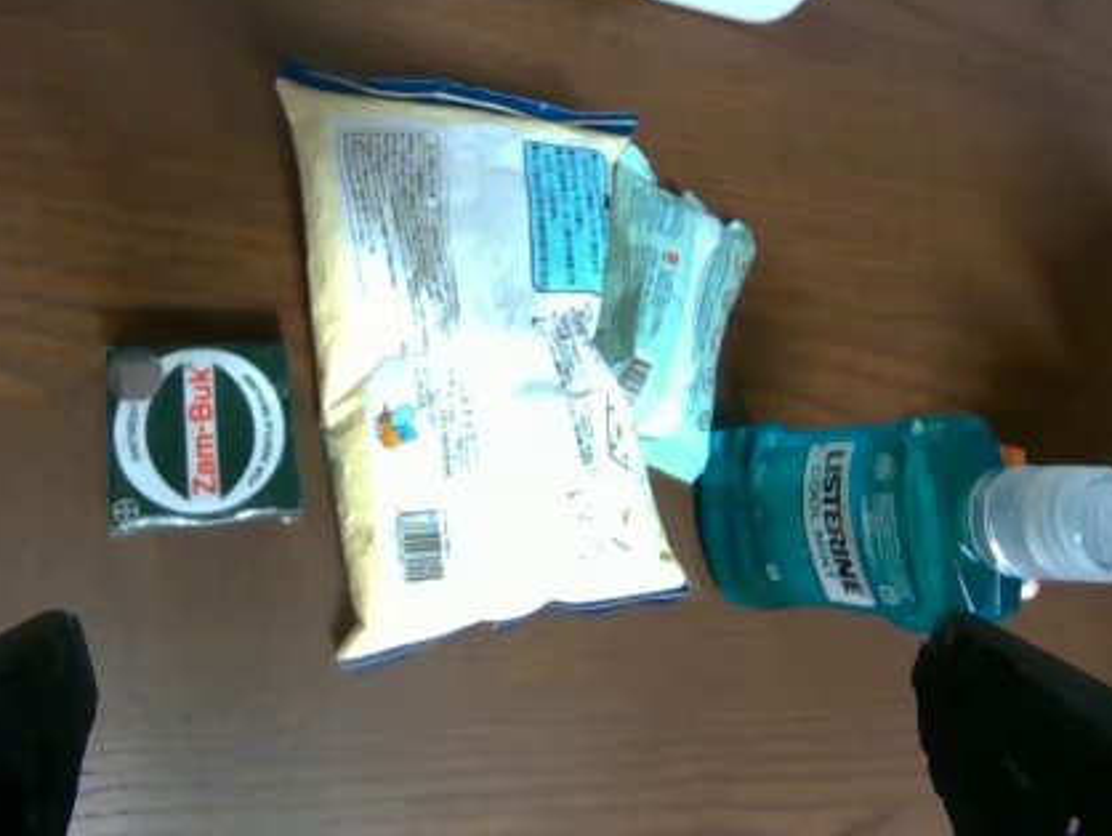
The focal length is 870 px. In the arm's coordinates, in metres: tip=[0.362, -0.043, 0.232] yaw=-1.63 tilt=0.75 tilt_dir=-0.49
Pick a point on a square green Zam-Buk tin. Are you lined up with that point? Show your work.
Square green Zam-Buk tin: at (198, 398)
Going straight down, the gripper lands at: (254, 575)
Gap right in the image ≈ -0.025 m
Gap up in the image ≈ 0.060 m
Image right, in the arm's axes = (cos(yaw), sin(yaw)) = (cos(-1.63), sin(-1.63)) = (-0.059, -0.998)
Image up, in the arm's axes = (-sin(yaw), cos(yaw)) = (0.998, -0.059)
Move = gap right × image right + gap up × image up = -0.025 × (-0.059, -0.998) + 0.060 × (0.998, -0.059) = (0.061, 0.021) m
Goal = tip + move = (0.362, -0.043) + (0.061, 0.021) = (0.423, -0.022) m
Distance to move = √(0.061² + 0.021²) = 0.065 m
Lined up (within 0.02 m)? 0.065 ≥ 0.02, so no
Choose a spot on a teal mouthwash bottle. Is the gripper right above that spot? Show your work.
Teal mouthwash bottle: at (881, 520)
Going straight down, the gripper lands at: (254, 575)
Gap right in the image ≈ 0.189 m
Gap up in the image ≈ 0.022 m
Image right, in the arm's axes = (cos(yaw), sin(yaw)) = (cos(-1.63), sin(-1.63)) = (-0.059, -0.998)
Image up, in the arm's axes = (-sin(yaw), cos(yaw)) = (0.998, -0.059)
Move = gap right × image right + gap up × image up = 0.189 × (-0.059, -0.998) + 0.022 × (0.998, -0.059) = (0.011, -0.190) m
Goal = tip + move = (0.362, -0.043) + (0.011, -0.190) = (0.373, -0.233) m
Distance to move = √(0.011² + (-0.190)²) = 0.190 m
Lined up (within 0.02 m)? 0.190 ≥ 0.02, so no
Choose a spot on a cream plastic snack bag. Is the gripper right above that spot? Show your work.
Cream plastic snack bag: at (480, 437)
Going straight down, the gripper lands at: (254, 575)
Gap right in the image ≈ 0.070 m
Gap up in the image ≈ 0.049 m
Image right, in the arm's axes = (cos(yaw), sin(yaw)) = (cos(-1.63), sin(-1.63)) = (-0.059, -0.998)
Image up, in the arm's axes = (-sin(yaw), cos(yaw)) = (0.998, -0.059)
Move = gap right × image right + gap up × image up = 0.070 × (-0.059, -0.998) + 0.049 × (0.998, -0.059) = (0.045, -0.073) m
Goal = tip + move = (0.362, -0.043) + (0.045, -0.073) = (0.407, -0.116) m
Distance to move = √(0.045² + (-0.073)²) = 0.086 m
Lined up (within 0.02 m)? 0.086 ≥ 0.02, so no
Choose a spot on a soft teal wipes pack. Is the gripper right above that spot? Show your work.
Soft teal wipes pack: at (682, 254)
Going straight down, the gripper lands at: (254, 575)
Gap right in the image ≈ 0.160 m
Gap up in the image ≈ 0.132 m
Image right, in the arm's axes = (cos(yaw), sin(yaw)) = (cos(-1.63), sin(-1.63)) = (-0.059, -0.998)
Image up, in the arm's axes = (-sin(yaw), cos(yaw)) = (0.998, -0.059)
Move = gap right × image right + gap up × image up = 0.160 × (-0.059, -0.998) + 0.132 × (0.998, -0.059) = (0.122, -0.167) m
Goal = tip + move = (0.362, -0.043) + (0.122, -0.167) = (0.484, -0.210) m
Distance to move = √(0.122² + (-0.167)²) = 0.207 m
Lined up (within 0.02 m)? 0.207 ≥ 0.02, so no
